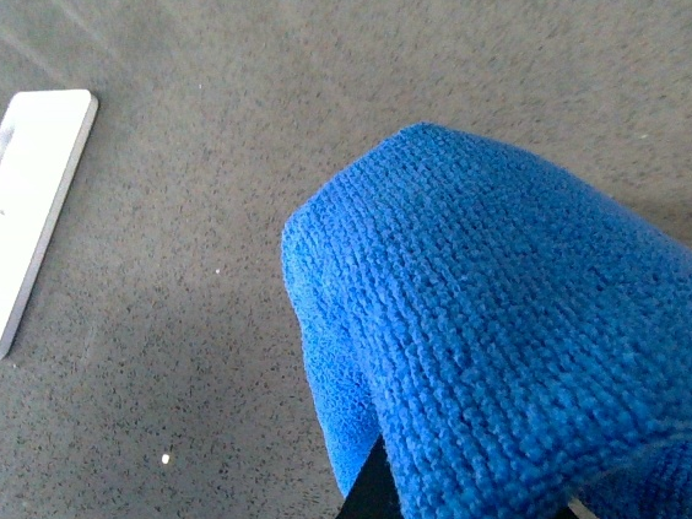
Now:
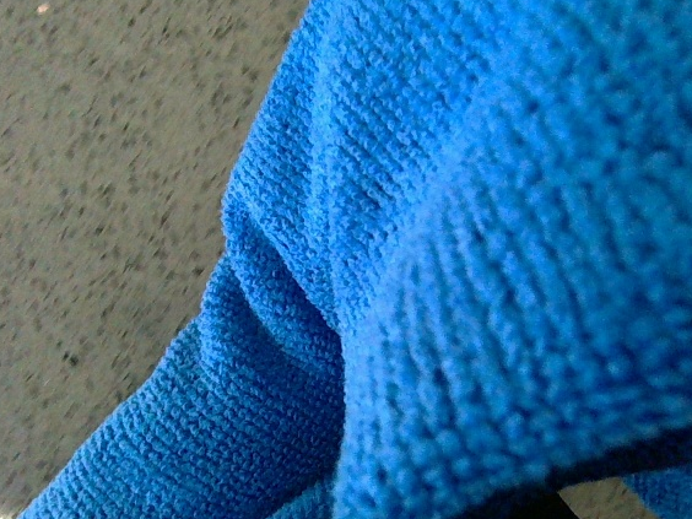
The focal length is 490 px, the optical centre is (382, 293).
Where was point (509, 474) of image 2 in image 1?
on the gripper
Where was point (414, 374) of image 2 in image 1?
moved
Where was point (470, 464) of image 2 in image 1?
on the gripper
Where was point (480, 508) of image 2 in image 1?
on the gripper
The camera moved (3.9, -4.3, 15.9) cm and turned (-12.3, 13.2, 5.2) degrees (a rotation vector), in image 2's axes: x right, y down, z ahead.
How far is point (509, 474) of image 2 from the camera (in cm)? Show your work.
Same point in image 1: it moves with the camera, so can't triangulate
Estimated depth ≈ 5.4 cm
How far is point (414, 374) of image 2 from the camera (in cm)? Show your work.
Same point in image 1: it moved, so can't triangulate
Estimated depth ≈ 5.8 cm
